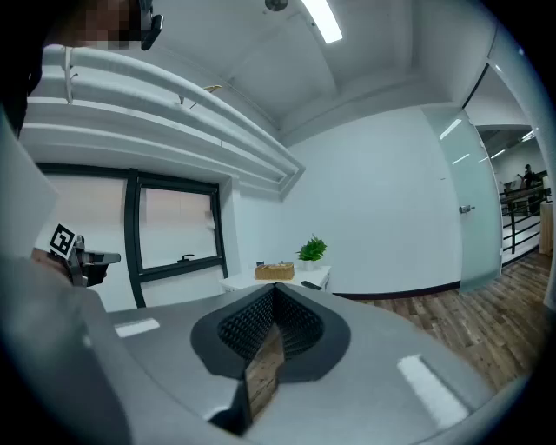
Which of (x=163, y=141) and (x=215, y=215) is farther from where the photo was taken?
(x=215, y=215)

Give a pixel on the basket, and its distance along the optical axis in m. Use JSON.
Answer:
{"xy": [274, 271], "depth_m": 0.960}

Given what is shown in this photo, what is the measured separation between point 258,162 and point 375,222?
1675mm

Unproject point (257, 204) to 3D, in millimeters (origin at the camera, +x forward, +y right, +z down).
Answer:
(1711, -249, -214)

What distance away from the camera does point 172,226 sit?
3.520 ft

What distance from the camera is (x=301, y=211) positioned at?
1983 mm

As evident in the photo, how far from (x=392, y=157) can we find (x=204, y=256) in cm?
255.8

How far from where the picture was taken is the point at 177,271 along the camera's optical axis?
101.3 cm

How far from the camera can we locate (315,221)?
6.099ft

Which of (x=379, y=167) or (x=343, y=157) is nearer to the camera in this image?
(x=379, y=167)

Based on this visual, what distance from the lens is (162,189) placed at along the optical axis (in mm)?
996

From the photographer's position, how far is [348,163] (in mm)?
1572

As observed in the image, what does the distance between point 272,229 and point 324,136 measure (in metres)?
1.634

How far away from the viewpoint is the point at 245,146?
1.204 metres

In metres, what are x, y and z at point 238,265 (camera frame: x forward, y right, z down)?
(1.292, -0.393, 0.463)

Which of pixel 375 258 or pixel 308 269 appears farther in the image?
pixel 375 258

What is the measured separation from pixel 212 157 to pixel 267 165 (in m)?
0.778

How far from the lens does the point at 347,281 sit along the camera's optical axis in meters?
1.599
